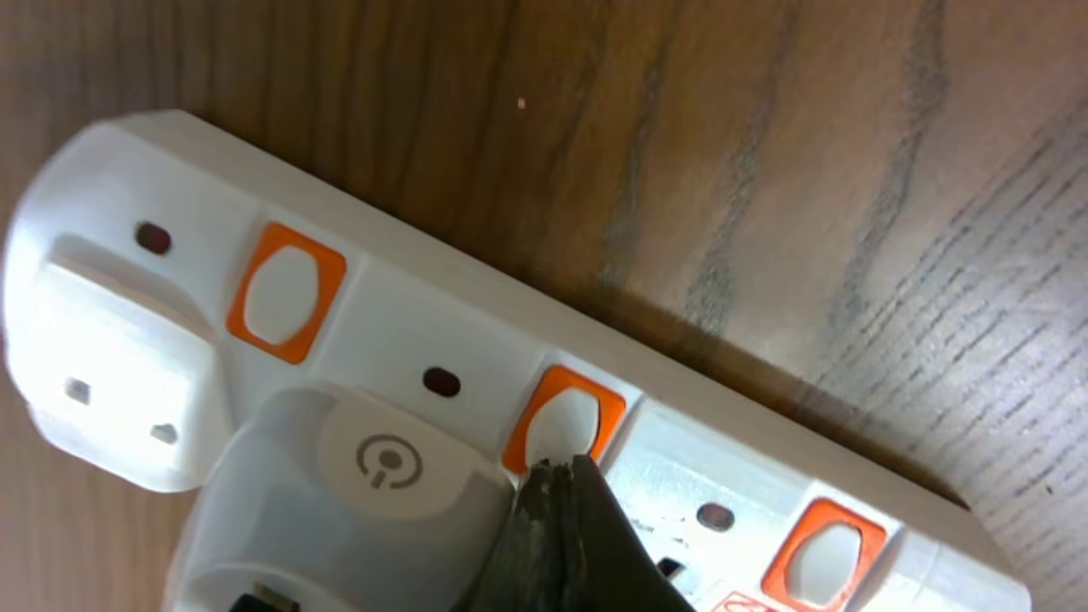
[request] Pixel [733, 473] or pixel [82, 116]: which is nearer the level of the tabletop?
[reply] Pixel [82, 116]
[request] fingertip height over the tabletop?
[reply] 1.3 inches
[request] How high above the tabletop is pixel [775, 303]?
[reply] 0.0 inches
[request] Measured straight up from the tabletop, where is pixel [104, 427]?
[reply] 1.2 inches
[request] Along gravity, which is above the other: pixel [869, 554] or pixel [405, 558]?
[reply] Pixel [405, 558]
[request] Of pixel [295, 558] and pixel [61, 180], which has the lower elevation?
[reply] Pixel [61, 180]
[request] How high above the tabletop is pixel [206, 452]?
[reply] 1.2 inches
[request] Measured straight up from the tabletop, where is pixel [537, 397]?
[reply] 0.9 inches
